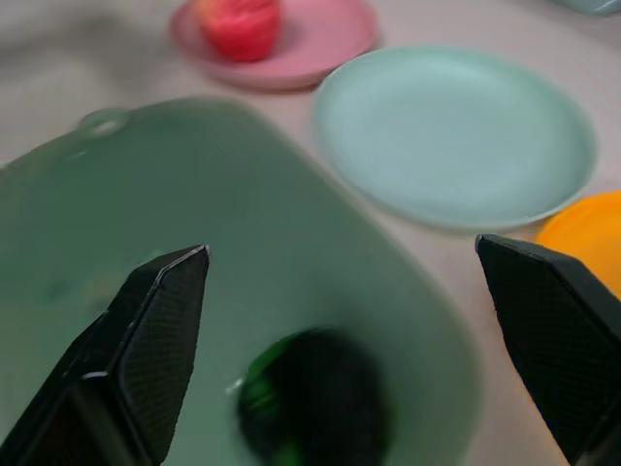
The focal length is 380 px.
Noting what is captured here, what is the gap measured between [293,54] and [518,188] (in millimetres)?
237

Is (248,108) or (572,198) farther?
(248,108)

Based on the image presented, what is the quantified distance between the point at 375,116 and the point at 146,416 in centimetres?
29.4

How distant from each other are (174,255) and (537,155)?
0.922ft

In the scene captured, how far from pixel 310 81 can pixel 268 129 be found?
0.070 m

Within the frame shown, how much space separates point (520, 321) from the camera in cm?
8.1

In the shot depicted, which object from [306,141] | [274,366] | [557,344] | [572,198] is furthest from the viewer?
[306,141]

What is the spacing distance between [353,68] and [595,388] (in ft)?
1.073

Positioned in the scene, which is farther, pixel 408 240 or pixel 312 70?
pixel 312 70

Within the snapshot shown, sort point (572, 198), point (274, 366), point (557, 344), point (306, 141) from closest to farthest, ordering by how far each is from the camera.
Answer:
point (557, 344)
point (274, 366)
point (572, 198)
point (306, 141)

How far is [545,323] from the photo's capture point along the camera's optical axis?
7.3 cm

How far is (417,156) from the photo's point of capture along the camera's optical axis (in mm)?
287

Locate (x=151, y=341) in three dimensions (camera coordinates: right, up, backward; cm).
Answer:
(-2.6, -1.9, -6.5)

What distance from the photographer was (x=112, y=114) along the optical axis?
313mm

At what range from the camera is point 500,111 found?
31.8 centimetres

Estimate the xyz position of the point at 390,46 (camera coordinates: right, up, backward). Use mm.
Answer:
(86, 188, -385)

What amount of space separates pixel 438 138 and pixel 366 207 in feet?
0.312

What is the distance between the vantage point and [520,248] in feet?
0.275

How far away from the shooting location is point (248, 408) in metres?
0.179

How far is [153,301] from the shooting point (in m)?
0.067

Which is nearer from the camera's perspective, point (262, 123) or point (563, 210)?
point (563, 210)

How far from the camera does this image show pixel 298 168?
0.914 feet

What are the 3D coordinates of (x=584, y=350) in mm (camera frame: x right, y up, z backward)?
(46, -20, -63)
